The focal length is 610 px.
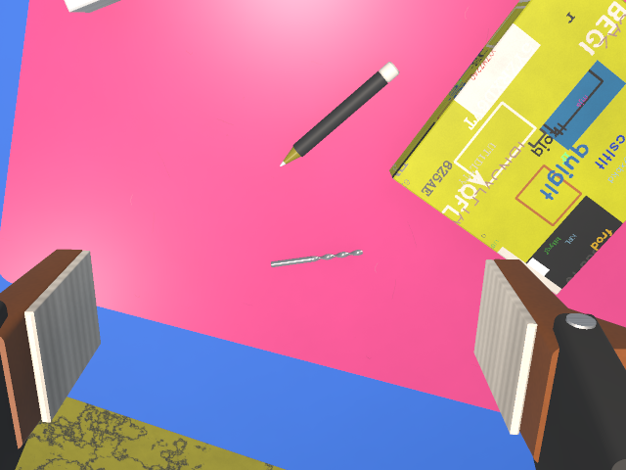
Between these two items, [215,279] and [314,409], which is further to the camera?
[314,409]

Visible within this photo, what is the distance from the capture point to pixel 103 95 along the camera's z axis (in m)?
0.42

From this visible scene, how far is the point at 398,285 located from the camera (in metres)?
0.47

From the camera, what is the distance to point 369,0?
1.310 ft

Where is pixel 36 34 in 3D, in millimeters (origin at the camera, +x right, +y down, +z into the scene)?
(-185, -134, 408)

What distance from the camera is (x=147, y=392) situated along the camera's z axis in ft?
1.64

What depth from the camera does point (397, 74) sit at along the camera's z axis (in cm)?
40.7

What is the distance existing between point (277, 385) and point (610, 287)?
10.56 inches

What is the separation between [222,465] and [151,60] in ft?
4.43

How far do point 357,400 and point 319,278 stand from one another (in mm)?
113

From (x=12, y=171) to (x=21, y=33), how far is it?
97 mm

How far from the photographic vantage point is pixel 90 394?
0.50 meters

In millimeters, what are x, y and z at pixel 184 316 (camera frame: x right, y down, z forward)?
(-100, 64, 477)

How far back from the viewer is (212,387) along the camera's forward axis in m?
0.50

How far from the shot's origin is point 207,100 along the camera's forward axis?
0.42 metres

